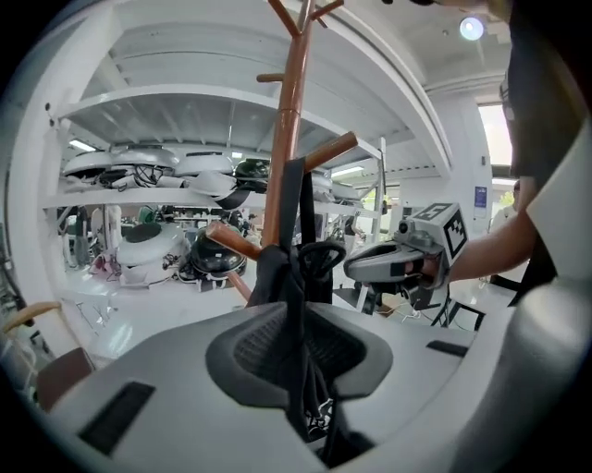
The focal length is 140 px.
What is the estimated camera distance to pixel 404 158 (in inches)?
97.02

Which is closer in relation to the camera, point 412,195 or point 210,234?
point 210,234

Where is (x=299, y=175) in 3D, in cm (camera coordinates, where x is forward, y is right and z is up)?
(12.8, 0.2, 5.9)

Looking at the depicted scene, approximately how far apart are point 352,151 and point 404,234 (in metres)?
0.90

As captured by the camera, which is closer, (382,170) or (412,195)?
(382,170)

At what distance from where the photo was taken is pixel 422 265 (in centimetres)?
16.2

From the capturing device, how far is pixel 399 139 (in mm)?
1732

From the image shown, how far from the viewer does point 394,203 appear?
131.95 inches

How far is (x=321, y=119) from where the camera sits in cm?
58.3

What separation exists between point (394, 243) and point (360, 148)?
32.16 inches

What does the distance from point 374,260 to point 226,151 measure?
1.23 meters

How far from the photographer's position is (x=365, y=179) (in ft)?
10.84

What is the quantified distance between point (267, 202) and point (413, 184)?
167.33 inches

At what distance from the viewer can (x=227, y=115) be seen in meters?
0.52

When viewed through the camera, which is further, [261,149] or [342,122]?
[342,122]

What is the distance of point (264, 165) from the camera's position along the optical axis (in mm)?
625

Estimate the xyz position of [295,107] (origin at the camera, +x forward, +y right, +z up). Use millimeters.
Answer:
(153, -2, 177)

